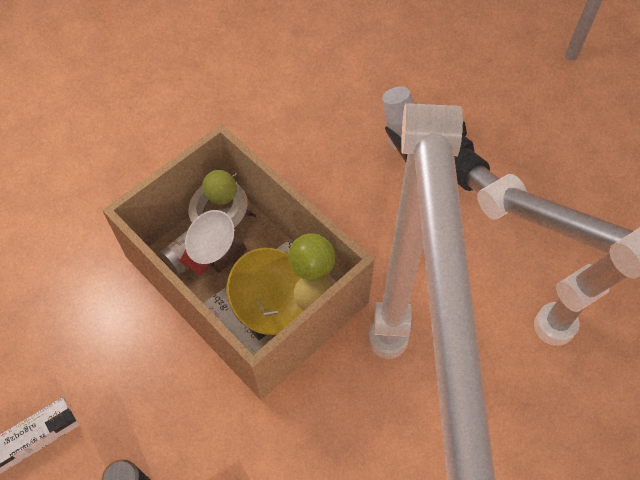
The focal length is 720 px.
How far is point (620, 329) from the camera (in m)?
1.283
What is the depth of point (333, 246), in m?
1.224
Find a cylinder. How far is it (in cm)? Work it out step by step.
Location: (231, 256)
Endpoints: (215, 269), (242, 242)
Apparent span = √((242 - 215)² + (269 - 242)²) = 38 px
Real span ≈ 7.0 cm
Depth = focal length × real span / apparent span = 720 × 7.0 / 38 = 132.6 cm
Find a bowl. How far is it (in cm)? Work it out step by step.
Location: (266, 286)
Endpoints: (261, 248), (266, 334)
Apparent span = √((266 - 261)² + (334 - 248)²) = 86 px
Real span ≈ 14.8 cm
Depth = focal length × real span / apparent span = 720 × 14.8 / 86 = 123.9 cm
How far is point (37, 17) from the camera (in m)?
1.660
